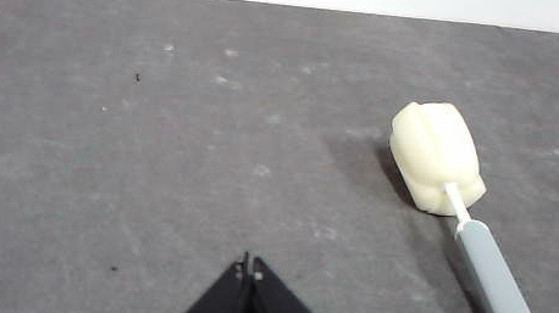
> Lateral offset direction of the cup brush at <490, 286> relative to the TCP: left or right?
right
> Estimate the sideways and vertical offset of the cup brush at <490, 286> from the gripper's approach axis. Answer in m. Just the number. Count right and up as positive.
(0.128, -0.093)
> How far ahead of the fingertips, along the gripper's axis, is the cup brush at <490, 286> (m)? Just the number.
0.140
